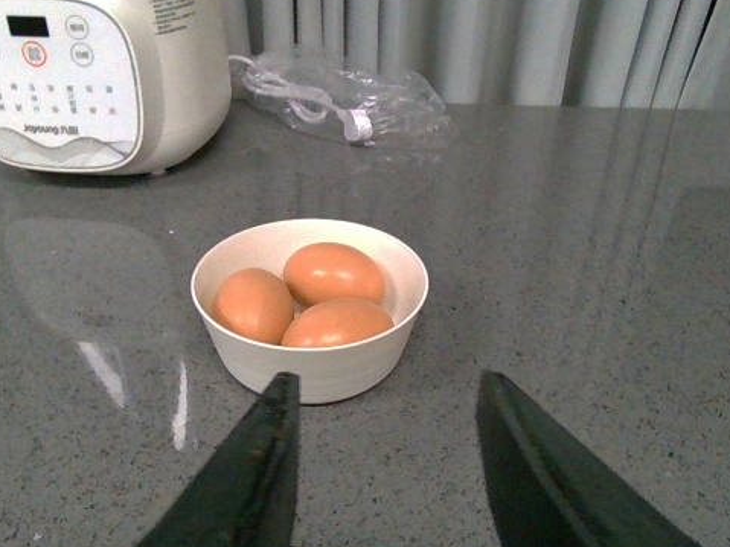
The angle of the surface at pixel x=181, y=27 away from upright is 2°.
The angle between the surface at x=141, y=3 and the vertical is 9°.
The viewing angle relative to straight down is 58°.
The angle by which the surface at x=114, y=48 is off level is 90°.
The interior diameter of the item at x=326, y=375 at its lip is 11 cm.
